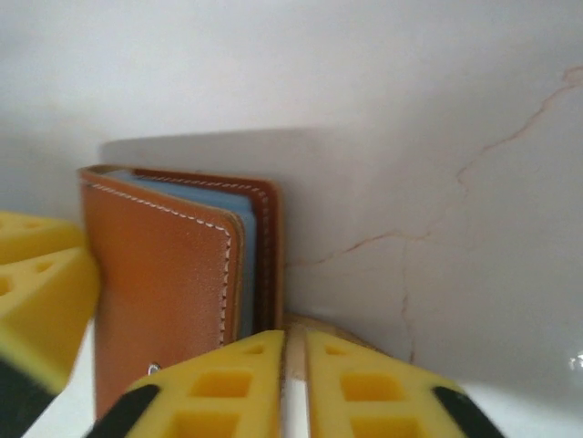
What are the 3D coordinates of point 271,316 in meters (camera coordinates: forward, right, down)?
(0.094, -0.005, 0.025)

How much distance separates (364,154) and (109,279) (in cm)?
8.9

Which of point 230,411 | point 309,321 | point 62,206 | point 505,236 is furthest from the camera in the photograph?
point 62,206

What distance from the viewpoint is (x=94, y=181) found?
109 mm

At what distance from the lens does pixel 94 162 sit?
0.130m

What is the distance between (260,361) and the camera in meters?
0.073

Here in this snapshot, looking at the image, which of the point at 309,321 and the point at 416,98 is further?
the point at 309,321

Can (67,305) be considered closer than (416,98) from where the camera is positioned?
No

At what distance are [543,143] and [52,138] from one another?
158mm

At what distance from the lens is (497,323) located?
8.7cm

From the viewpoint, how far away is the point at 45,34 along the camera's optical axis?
12.7cm

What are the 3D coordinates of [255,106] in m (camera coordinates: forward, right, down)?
(0.101, -0.010, -0.032)

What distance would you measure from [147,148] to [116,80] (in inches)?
0.97

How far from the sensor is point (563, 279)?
0.262 ft

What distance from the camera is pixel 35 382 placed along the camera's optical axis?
3.88 inches

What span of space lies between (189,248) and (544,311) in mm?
85

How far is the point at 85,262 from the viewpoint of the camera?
0.375ft

